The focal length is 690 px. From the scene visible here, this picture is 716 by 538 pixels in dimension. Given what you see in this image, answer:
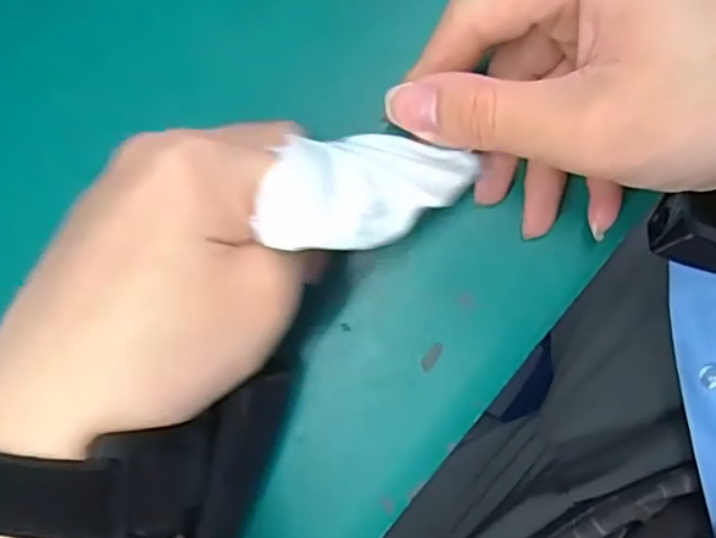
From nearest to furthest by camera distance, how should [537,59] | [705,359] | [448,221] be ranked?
1. [537,59]
2. [448,221]
3. [705,359]

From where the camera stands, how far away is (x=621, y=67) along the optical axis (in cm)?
17.7

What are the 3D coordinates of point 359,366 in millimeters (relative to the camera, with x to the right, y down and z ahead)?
(1, 37, 262)

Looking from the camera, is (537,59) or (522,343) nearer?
(537,59)

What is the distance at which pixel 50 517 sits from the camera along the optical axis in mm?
180

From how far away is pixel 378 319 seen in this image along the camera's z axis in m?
0.259

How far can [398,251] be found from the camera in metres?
0.255

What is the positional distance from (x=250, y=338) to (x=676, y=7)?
0.144 meters

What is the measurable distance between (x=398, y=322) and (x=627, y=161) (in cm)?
10.8

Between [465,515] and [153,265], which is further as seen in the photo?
[465,515]

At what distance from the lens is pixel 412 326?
25.6 centimetres

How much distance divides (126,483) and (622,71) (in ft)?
0.558

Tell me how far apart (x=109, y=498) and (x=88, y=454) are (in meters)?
0.013

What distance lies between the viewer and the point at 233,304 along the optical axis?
0.619 ft

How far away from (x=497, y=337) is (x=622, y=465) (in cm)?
14.2

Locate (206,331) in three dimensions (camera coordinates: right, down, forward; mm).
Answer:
(-40, 17, 188)

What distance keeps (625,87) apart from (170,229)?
0.124 m

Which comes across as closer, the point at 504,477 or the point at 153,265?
the point at 153,265

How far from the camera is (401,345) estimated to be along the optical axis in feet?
0.844

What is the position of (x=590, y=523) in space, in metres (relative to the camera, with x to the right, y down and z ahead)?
(0.111, 0.121, 0.316)

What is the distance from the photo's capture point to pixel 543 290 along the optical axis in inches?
9.91

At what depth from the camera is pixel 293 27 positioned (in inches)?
10.66

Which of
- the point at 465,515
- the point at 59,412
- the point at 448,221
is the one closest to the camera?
the point at 59,412
